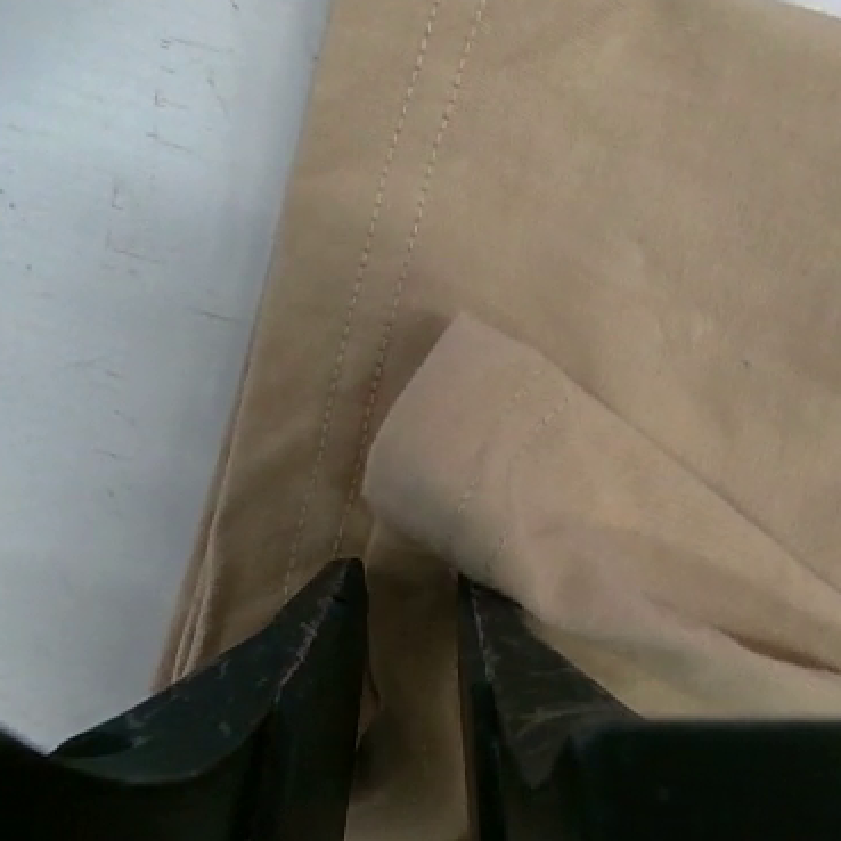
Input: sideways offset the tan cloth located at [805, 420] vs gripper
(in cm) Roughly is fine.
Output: 7 centimeters to the right.
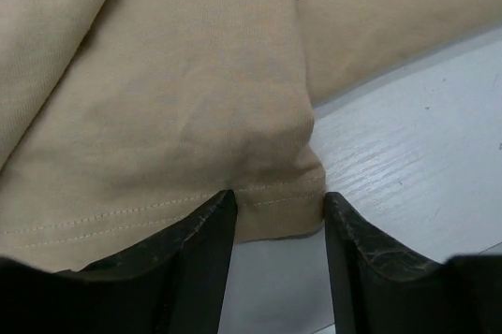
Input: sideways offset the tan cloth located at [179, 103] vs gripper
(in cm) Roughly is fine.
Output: 3 centimeters to the left.
